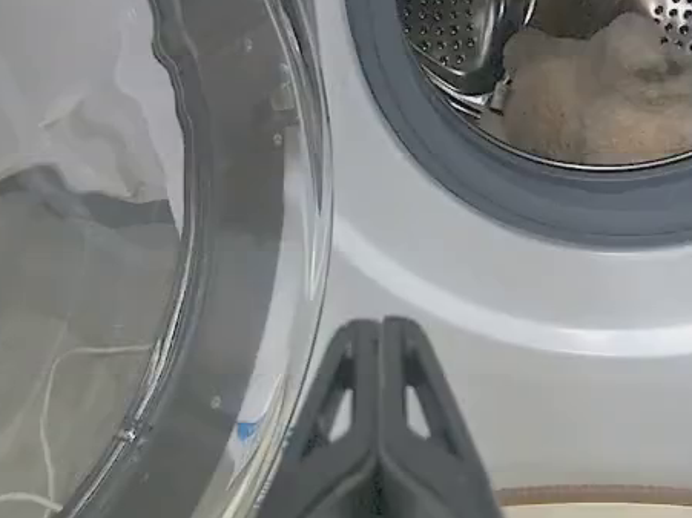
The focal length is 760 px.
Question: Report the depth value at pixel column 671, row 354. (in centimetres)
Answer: Looks like 51.5 centimetres.

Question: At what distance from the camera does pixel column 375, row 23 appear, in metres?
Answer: Approximately 0.442 metres.

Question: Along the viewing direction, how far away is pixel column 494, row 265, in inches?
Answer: Approximately 20.6 inches.

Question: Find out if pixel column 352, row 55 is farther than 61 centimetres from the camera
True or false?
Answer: False.

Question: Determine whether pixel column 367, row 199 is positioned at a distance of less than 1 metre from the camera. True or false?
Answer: True.

